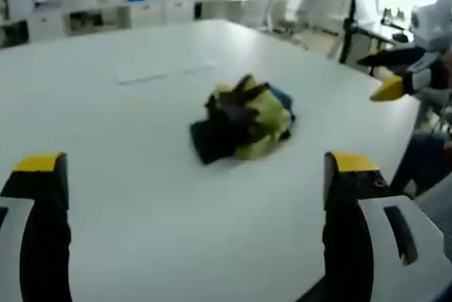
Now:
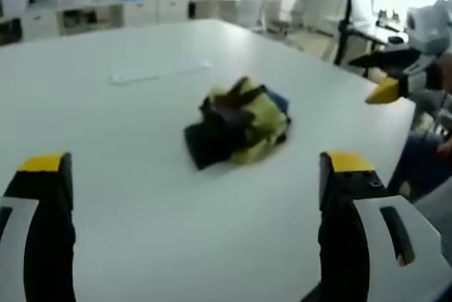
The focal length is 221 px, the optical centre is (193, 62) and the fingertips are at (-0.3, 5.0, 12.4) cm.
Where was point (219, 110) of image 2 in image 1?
[224, 107]
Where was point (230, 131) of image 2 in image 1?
[234, 127]
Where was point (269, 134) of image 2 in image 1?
[272, 130]
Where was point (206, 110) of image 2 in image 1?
[212, 107]
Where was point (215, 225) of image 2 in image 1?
[218, 220]
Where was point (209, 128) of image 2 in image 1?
[214, 124]
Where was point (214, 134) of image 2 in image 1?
[218, 130]
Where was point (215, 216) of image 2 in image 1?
[218, 211]
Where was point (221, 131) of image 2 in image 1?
[225, 127]
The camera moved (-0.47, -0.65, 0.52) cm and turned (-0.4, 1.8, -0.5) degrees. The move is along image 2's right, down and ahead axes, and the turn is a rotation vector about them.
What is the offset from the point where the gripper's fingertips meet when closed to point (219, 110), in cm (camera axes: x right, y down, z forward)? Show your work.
Same point in image 1: (224, 107)
Lens distortion: small
With the camera's turn undone = (224, 107) rotated by (0.4, -1.8, 0.5) degrees = (217, 105)
Parallax in y = 105 - 110 = -5 px, too small to triangulate
Estimated depth: about 33.3 cm
Right of the camera: about 3.9 cm
Down from the camera: about 7.4 cm
Offset = (right, down, depth) - fingertips = (3.9, 7.4, 33.3) - (-0.3, 5.0, 12.4) = (4.2, 2.4, 20.9) cm
If I closed now, would that point be between the fingertips? no
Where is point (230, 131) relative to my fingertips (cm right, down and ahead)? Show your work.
Same point in image 1: (234, 127)
Lens distortion: small
With the camera's turn undone = (234, 127) rotated by (0.4, -1.8, 0.5) degrees = (226, 125)
Parallax in y = 125 - 131 = -6 px, too small to triangulate
Estimated depth: about 31.7 cm
Right of the camera: about 5.5 cm
Down from the camera: about 10.3 cm
Offset = (right, down, depth) - fingertips = (5.5, 10.3, 31.7) - (-0.3, 5.0, 12.4) = (5.8, 5.3, 19.3) cm
If I closed now, would that point be between the fingertips? no
